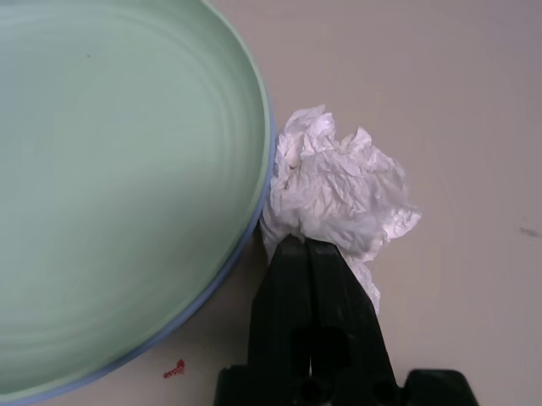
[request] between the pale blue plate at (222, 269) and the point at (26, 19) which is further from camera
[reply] point at (26, 19)
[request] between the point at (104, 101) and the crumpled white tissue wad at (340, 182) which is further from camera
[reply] point at (104, 101)
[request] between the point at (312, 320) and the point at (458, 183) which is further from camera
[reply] point at (458, 183)
